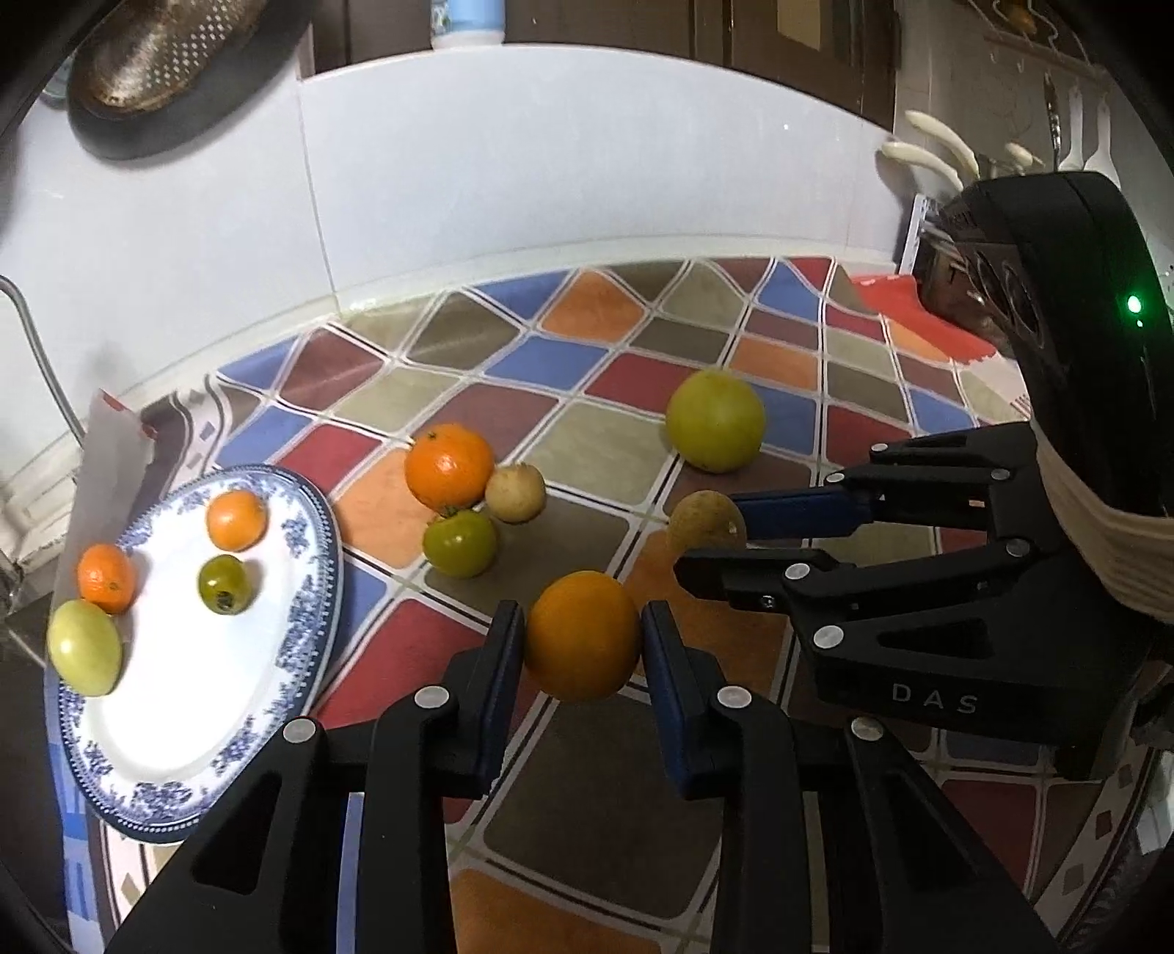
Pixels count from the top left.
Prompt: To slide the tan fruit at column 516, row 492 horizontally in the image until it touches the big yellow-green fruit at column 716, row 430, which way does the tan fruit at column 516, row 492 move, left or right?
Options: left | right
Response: right

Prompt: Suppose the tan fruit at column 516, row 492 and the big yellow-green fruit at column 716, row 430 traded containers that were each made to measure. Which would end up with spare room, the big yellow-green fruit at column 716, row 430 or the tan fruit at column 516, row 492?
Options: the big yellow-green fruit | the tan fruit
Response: the tan fruit

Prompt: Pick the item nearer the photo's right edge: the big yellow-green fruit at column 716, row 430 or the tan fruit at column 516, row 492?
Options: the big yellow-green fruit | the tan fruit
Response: the big yellow-green fruit

